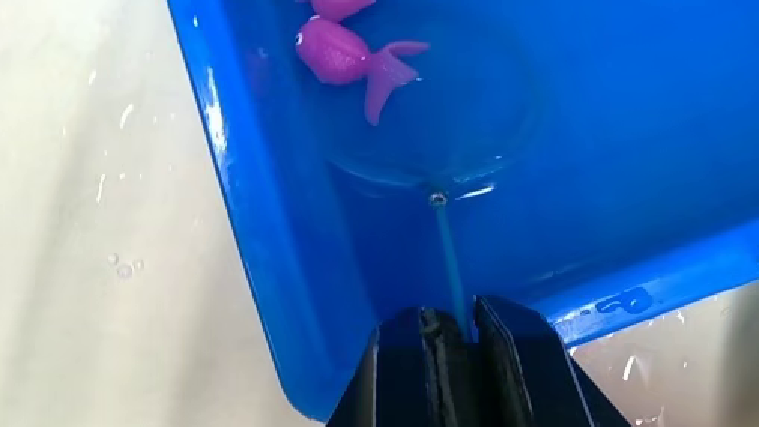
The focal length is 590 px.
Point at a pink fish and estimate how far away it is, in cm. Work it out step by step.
Position in the image: (337, 56)
Endpoints: (318, 17), (401, 85)
Apparent size = √((401 - 318)² + (85 - 17)²) = 107 px
Real size ≈ 3.1 cm
Depth = focal length × real size / apparent size = 590 × 3.1 / 107 = 17.1 cm
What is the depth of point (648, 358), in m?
0.18
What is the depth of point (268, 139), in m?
0.12
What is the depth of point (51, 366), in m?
0.20
